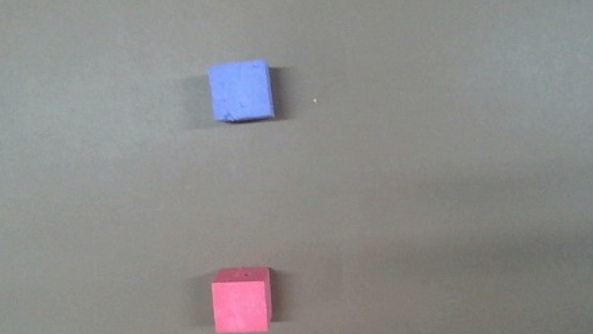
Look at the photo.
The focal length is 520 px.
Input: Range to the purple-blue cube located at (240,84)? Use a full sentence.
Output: The distance from the camera to the purple-blue cube located at (240,84) is 21.9 inches.
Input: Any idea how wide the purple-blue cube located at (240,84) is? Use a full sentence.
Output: A gripper closing on the purple-blue cube located at (240,84) needs an opening of about 2.4 inches.
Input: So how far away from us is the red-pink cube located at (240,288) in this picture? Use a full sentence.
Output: Measured from the camera, the red-pink cube located at (240,288) is 23.1 inches away.
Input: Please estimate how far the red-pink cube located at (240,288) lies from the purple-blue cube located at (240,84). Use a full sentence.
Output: The purple-blue cube located at (240,84) lies at a distance from the red-pink cube located at (240,288) of about 8.9 inches.
